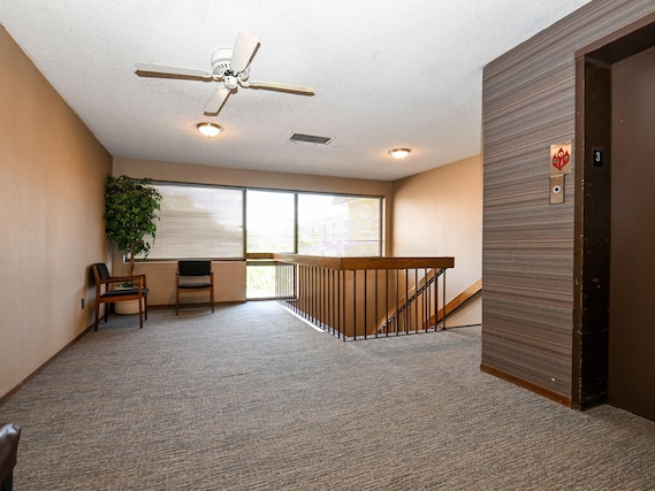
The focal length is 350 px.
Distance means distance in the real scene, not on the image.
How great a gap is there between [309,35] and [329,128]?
1.87 metres

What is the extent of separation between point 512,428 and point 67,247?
164 inches

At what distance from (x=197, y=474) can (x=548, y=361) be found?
87.9 inches

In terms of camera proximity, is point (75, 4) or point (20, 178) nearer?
point (75, 4)

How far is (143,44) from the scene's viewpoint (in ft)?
8.15

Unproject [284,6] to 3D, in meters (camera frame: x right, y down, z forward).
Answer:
(-0.26, -1.45, 2.11)

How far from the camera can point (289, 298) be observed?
6.31 metres

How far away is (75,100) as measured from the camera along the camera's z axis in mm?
3416

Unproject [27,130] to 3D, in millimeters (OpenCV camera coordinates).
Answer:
(-2304, -883, 2642)

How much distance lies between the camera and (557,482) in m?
1.53

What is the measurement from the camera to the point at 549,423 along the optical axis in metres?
2.03

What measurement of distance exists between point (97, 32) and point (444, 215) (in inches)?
208

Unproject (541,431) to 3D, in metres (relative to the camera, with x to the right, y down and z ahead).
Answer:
(1.20, 1.04, 1.95)

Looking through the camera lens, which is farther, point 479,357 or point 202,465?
point 479,357

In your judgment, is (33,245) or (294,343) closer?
(33,245)

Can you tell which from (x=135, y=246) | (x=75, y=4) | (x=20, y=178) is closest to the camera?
(x=75, y=4)

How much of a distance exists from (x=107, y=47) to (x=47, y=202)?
4.86 feet

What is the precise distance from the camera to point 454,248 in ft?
19.3

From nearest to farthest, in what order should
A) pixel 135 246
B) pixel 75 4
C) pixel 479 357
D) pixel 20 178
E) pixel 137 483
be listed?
pixel 137 483, pixel 75 4, pixel 20 178, pixel 479 357, pixel 135 246

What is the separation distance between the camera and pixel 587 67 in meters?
2.15

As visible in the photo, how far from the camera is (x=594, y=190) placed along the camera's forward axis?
2.19m

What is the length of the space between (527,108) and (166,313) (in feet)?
17.3

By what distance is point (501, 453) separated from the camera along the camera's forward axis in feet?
5.73
